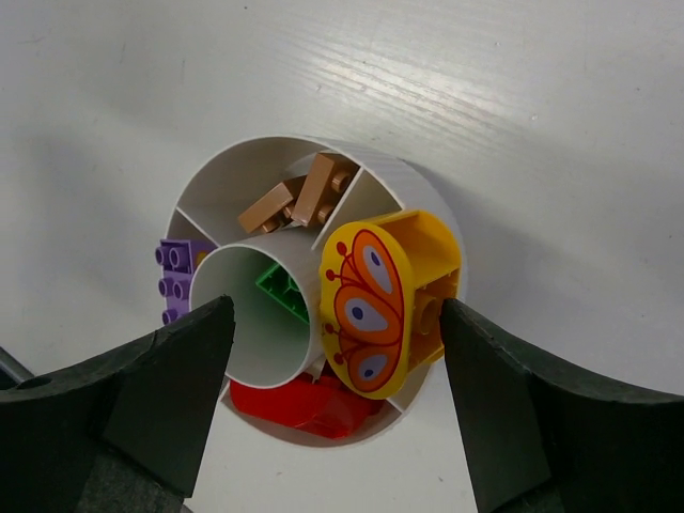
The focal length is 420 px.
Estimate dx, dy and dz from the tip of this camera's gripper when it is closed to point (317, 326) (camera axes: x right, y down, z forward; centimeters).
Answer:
(-0.7, 0.9, 1.1)

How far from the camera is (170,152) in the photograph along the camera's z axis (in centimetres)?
32.7

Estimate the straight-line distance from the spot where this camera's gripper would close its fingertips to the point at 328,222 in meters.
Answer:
0.039

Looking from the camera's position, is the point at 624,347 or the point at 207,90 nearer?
the point at 624,347

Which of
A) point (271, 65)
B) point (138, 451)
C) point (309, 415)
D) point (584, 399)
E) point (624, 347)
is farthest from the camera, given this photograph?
point (271, 65)

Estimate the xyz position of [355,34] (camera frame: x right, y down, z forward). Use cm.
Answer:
(0.3, -13.1, 24.9)

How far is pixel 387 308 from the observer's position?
13.6cm

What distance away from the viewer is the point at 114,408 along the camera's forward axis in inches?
3.00

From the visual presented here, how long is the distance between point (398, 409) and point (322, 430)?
35 millimetres

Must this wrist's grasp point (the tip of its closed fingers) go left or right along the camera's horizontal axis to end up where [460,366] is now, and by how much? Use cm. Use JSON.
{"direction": "right", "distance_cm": 3.7}

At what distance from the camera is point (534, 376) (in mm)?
79

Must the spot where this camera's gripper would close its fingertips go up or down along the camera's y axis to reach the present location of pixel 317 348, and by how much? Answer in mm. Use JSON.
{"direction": "down", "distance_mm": 19}

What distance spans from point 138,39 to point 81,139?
0.362 feet

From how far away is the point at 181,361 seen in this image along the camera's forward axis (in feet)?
0.346

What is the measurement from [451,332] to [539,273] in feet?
0.403

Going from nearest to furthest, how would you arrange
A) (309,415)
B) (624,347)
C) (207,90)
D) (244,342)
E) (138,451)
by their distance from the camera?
1. (138,451)
2. (309,415)
3. (244,342)
4. (624,347)
5. (207,90)

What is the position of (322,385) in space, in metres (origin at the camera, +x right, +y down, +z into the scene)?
(-0.012, 0.054, 0.174)

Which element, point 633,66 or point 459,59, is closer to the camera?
point 633,66

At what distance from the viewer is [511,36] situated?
0.215 meters

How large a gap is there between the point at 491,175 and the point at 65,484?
22.2 cm

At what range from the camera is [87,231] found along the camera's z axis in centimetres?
38.8

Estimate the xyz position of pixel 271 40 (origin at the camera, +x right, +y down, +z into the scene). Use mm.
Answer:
(-52, -140, 273)

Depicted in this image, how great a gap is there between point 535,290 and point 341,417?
13.1 cm

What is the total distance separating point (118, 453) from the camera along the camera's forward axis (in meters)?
0.077

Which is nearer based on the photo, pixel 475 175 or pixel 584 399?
pixel 584 399

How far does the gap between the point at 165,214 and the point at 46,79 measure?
0.178m

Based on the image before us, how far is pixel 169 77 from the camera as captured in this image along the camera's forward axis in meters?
0.314
